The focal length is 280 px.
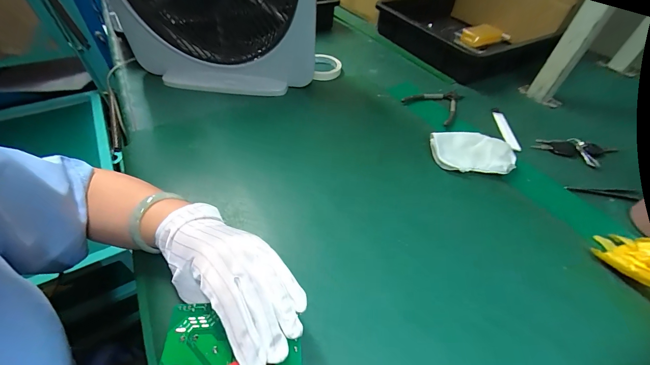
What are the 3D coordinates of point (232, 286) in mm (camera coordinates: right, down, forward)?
(-75, 85, 229)

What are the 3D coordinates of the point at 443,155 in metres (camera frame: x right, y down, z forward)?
(0.193, -0.044, 0.463)

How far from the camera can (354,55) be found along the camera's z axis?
2.474 feet

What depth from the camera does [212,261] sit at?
23.5cm

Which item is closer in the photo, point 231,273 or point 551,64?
point 231,273

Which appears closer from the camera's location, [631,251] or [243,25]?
[631,251]

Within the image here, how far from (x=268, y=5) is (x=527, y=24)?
82.5cm

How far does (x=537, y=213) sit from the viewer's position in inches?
16.48

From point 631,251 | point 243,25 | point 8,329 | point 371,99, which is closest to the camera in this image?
point 8,329

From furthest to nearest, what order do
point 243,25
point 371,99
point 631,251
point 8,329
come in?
point 371,99, point 243,25, point 631,251, point 8,329

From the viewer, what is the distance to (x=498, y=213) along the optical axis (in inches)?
16.13

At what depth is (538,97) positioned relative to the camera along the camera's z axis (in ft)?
2.059

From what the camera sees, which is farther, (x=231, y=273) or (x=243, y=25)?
(x=243, y=25)

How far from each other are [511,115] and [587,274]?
35.3 centimetres

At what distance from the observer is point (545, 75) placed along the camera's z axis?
604 millimetres

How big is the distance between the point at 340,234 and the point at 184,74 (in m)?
0.453

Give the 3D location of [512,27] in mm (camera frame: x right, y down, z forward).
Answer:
(571, -474, 864)

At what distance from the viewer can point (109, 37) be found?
0.704 m

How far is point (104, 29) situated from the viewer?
0.685 meters

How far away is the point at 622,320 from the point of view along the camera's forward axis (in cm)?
32.3

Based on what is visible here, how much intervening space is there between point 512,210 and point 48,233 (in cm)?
55.7

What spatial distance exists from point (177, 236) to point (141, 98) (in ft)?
1.330

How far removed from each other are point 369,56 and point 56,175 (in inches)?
27.05
